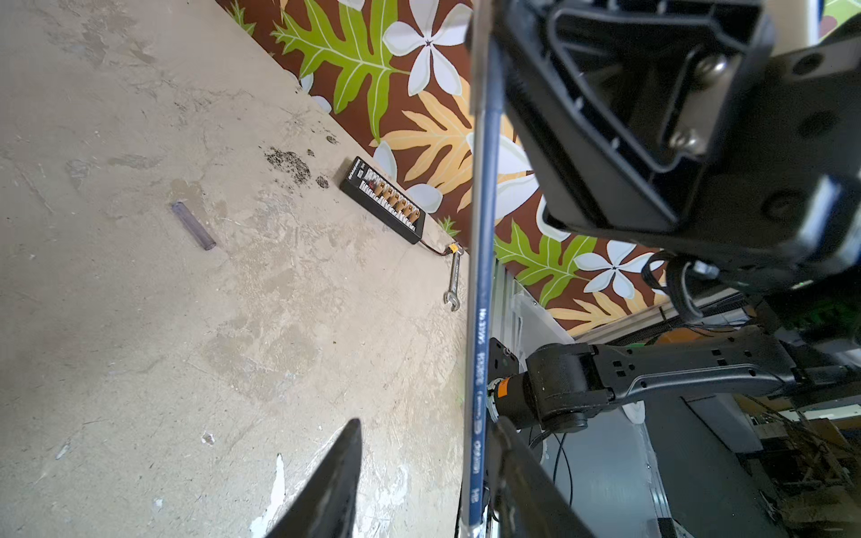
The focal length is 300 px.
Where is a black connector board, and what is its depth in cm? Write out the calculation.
Position in the image: (366, 185)
Edge pixels: (349, 172), (422, 230)
Span in the image = √((422 − 349)² + (230 − 172)²) = 93 px
Real span ≈ 13.7 cm
Depth = focal length × real span ÷ span in the image = 300 × 13.7 ÷ 93 = 44.2 cm
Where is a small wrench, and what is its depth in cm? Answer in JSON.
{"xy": [450, 297], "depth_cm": 48.7}
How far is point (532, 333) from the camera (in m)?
0.609
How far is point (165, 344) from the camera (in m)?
0.228
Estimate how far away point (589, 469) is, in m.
0.518
